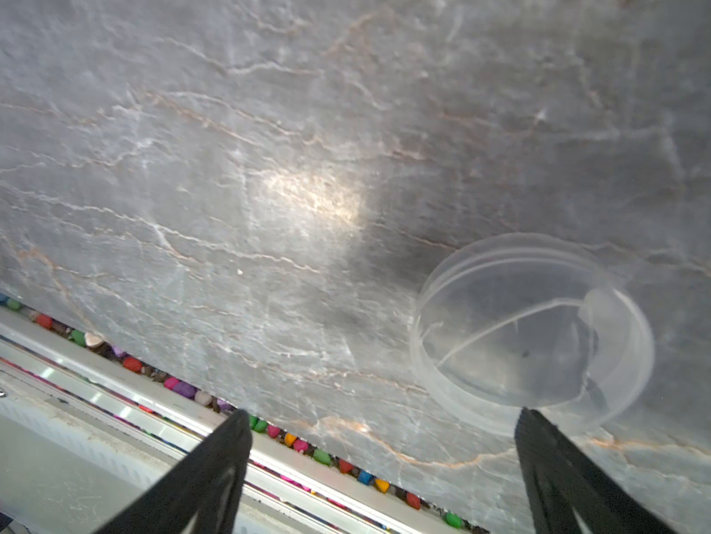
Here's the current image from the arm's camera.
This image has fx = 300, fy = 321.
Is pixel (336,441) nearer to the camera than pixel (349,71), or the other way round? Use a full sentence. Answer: Of pixel (349,71) and pixel (336,441), nearest the camera position is pixel (349,71).
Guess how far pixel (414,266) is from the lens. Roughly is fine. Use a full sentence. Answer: The camera is separated from pixel (414,266) by 9 centimeters.
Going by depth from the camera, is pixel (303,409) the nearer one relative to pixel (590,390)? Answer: Nope
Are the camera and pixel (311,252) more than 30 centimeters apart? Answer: Nope
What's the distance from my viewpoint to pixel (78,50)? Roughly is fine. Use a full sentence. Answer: Along the camera's viewing axis, pixel (78,50) is 10 centimeters out.
